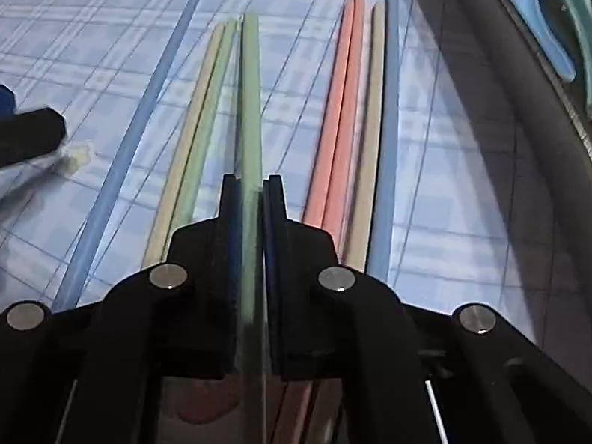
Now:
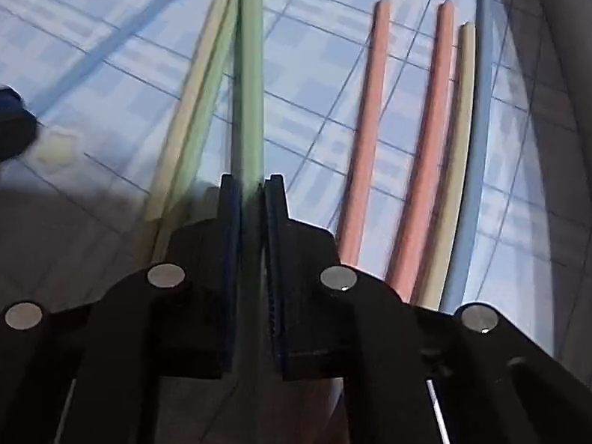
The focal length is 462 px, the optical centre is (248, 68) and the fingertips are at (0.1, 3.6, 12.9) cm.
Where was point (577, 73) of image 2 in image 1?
[476, 16]
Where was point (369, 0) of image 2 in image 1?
[299, 7]
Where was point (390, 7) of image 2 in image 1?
[315, 8]
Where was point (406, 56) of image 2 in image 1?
[329, 38]
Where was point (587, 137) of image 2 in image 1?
[493, 58]
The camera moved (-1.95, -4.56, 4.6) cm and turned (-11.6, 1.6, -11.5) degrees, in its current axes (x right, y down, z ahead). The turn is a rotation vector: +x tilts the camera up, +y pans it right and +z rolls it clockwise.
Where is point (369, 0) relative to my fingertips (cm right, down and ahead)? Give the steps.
Match in image 1: (299, 7)
Lens distortion: small
Corrected for the turn = (299, 7) rotated by (11.6, -1.6, 11.5) degrees = (309, -80)
Shift in y = -80 - 0 = -80 px
Pixels from centre = -80 - 68 = -148 px
Depth = (focal length * move down - pixels from centre * move ahead) / shift = (462 * (-4.56) - (-148) * 4.6) / (-80) = (-2106.72 - (-680.8)) / (-80) = -1425.92 / (-80) = 17.8 cm
Right of the camera = (x - centre x) * depth / focal length = (369 - 248) * 17.8 / 462 = 4.7 cm
Down from the camera = (y - centre y) * depth / focal length = (0 - 68) * 17.8 / 462 = -2.6 cm
From the fingertips = (right, down, depth) - fingertips = (4.7, -2.6, 17.8) - (0.1, 3.6, 12.9) = (4.6, -6.2, 4.9) cm
If I closed now, would that point be between the fingertips? no
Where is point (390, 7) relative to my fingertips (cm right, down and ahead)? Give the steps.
Match in image 1: (315, 8)
Lens distortion: small
Corrected for the turn = (315, 8) rotated by (11.6, -1.6, 11.5) degrees = (325, -76)
Shift in y = -76 - 7 = -83 px
Pixels from centre = -76 - 68 = -144 px
Depth = (focal length * move down - pixels from centre * move ahead) / shift = (462 * (-4.56) - (-144) * 4.6) / (-83) = (-2106.72 - (-662.4)) / (-83) = -1444.32 / (-83) = 17.4 cm
Right of the camera ≈ 5.6 cm
Down from the camera ≈ -2.4 cm
From the fingertips = (right, down, depth) - fingertips = (5.6, -2.4, 17.4) - (0.1, 3.6, 12.9) = (5.5, -6.0, 4.5) cm
If I closed now, would that point be between the fingertips? no
